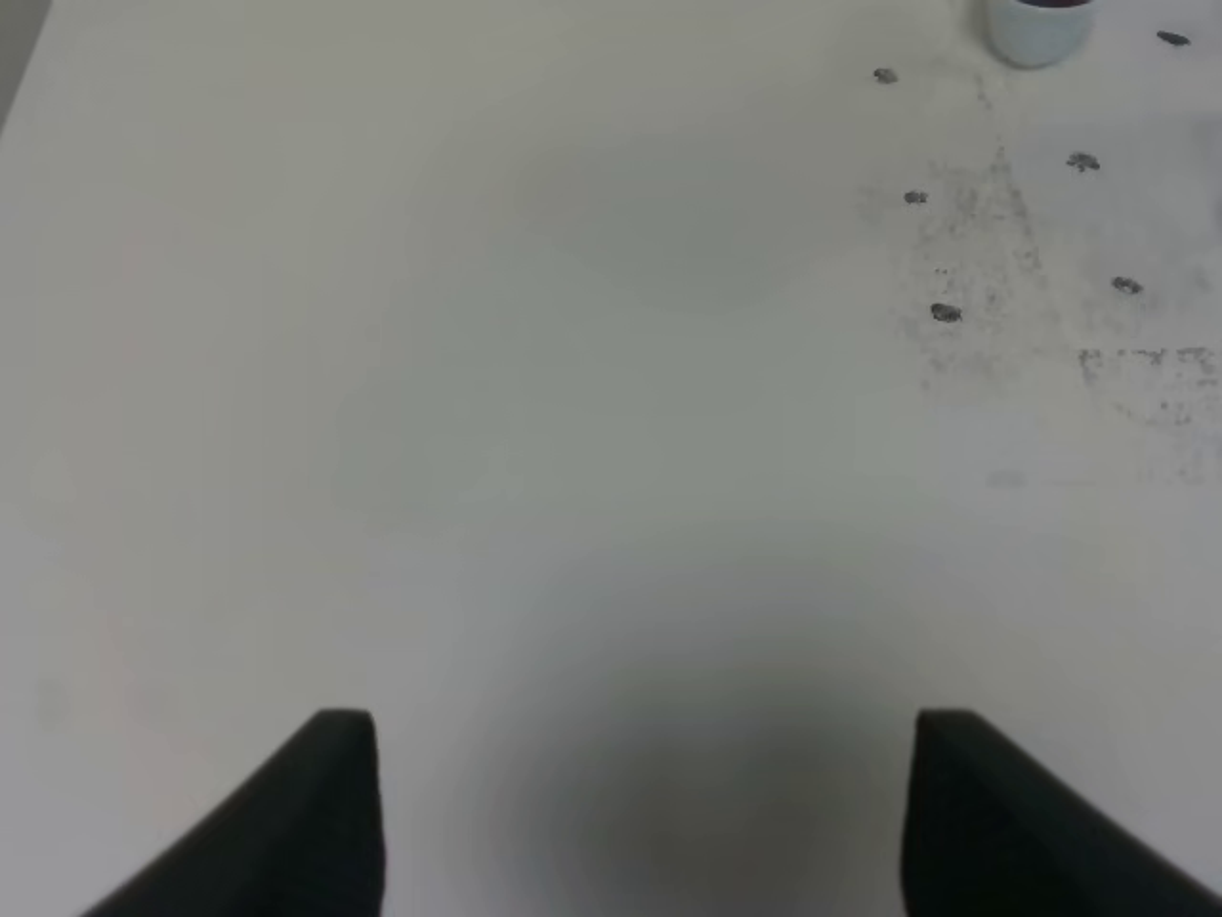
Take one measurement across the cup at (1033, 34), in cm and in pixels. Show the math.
Actual size ≈ 4.1 cm
Endpoints: (990, 34), (1085, 34)
Apparent size = 1085 − 990 = 95 px
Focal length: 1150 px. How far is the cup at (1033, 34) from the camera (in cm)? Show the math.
Distance from the camera = focal length × actual size / apparent size = 1150 × 4.1 / 95 = 49.6 cm
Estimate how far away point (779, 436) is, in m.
0.43
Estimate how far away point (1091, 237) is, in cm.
47.5
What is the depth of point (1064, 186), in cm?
49.2
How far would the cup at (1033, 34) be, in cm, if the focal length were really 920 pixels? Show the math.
Distance from the camera = focal length × actual size / apparent size = 920 × 4.1 / 95 = 39.7 cm
